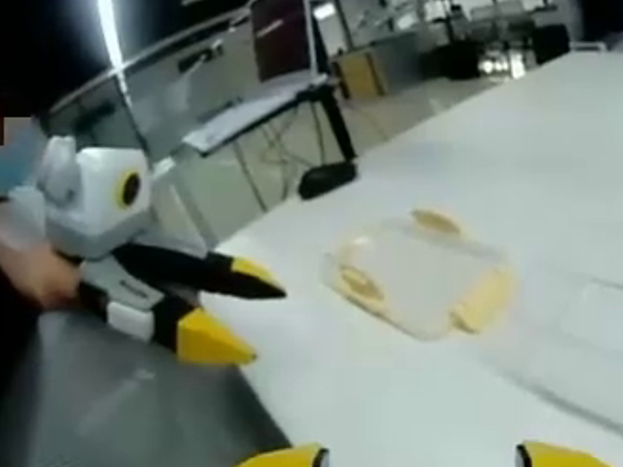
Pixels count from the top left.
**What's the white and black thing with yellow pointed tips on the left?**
A hand-held gripper

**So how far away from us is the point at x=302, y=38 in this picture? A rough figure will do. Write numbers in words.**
Sixty-nine centimetres.

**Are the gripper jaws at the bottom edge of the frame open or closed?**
Open

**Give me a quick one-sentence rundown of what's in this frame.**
A wrist or hand-held camera view of a white table with a clear, yellow-clipped lid-like piece on it, another black-and-yellow gripper held at the left, and a blurry office or lab behind.

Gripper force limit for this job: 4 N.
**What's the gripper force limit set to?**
4 N

